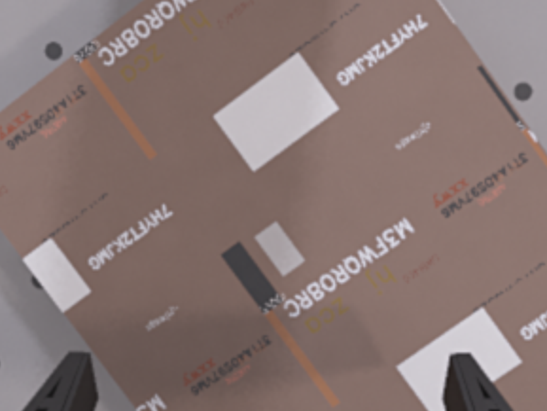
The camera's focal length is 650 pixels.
viewer distance to the surface at 256,368: 7.6 inches
the surface at 173,332 z-depth: 7.6 inches
the book at 335,252 camera distance: 7.4 inches
